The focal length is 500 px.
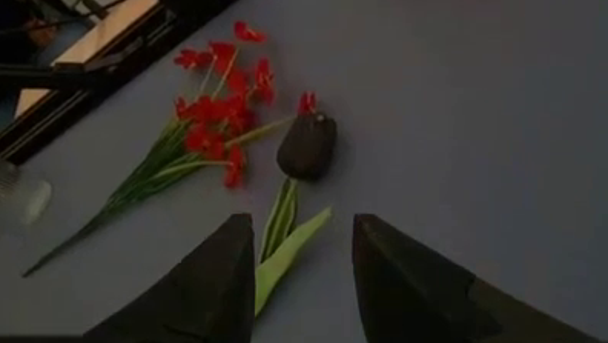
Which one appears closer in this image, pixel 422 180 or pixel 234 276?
pixel 234 276

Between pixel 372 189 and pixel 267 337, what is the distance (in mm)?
107

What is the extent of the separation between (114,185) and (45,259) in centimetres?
10.3

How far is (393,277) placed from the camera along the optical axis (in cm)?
8.4

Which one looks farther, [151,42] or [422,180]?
[151,42]

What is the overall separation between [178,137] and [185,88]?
8.0 centimetres

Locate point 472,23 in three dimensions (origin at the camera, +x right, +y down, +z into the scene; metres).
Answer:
(0.106, -0.094, 0.324)

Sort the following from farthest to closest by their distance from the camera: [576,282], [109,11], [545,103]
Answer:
1. [109,11]
2. [545,103]
3. [576,282]

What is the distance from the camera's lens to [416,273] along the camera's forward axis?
0.080m

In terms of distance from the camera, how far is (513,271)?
245mm

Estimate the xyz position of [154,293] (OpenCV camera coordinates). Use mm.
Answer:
(-21, 17, 69)

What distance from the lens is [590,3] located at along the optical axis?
0.287 meters

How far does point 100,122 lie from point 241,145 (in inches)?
9.20

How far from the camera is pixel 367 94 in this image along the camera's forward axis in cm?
34.4

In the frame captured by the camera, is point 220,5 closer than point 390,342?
No

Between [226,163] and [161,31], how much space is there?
0.725 ft

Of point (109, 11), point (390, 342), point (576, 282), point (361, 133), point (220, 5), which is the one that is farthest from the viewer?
point (109, 11)

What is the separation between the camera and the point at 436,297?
0.072 m

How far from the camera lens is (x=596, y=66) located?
268 millimetres

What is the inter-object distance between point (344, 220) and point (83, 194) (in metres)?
0.304

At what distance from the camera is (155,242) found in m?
0.393

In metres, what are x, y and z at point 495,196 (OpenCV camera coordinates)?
(0.097, 0.012, 0.265)

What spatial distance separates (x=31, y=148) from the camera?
23.16 inches
